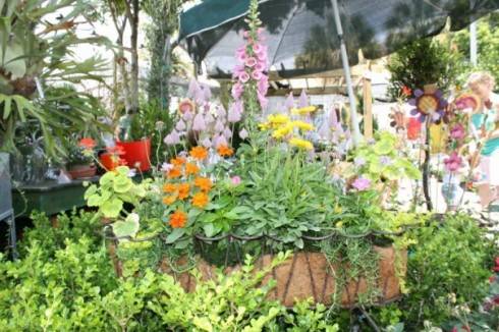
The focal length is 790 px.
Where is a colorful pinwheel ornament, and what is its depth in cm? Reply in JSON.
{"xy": [428, 105], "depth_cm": 364.1}
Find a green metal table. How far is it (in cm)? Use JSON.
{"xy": [49, 197], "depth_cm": 491.8}
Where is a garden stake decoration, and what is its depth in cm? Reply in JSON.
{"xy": [428, 116], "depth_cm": 367.5}
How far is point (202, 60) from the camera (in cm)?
656.8
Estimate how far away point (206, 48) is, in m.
6.361
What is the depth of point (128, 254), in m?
3.031
